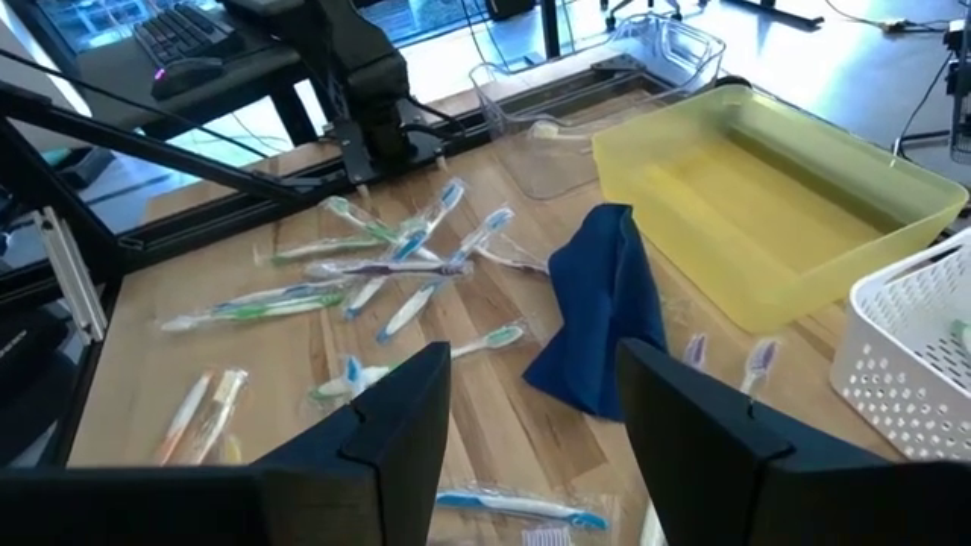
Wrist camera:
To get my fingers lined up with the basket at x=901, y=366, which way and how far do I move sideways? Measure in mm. Around 212 mm right.
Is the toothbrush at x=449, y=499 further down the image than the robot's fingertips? Yes.
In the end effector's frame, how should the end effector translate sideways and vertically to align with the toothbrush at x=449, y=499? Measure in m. It's 0.041 m left and 0.200 m down in the gripper's frame.
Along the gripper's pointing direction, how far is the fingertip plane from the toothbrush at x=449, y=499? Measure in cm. Around 15.6 cm to go.
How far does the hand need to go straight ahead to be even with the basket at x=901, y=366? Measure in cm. I'd say 13.7 cm.
